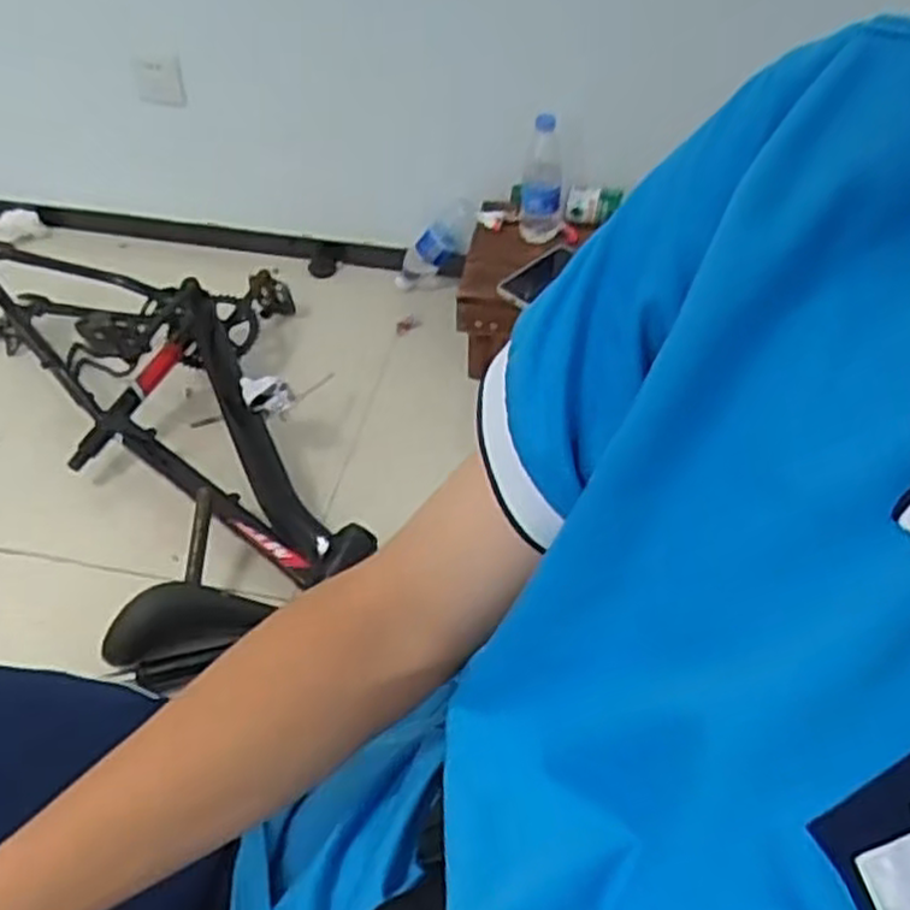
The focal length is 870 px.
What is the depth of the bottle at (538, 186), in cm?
146.8
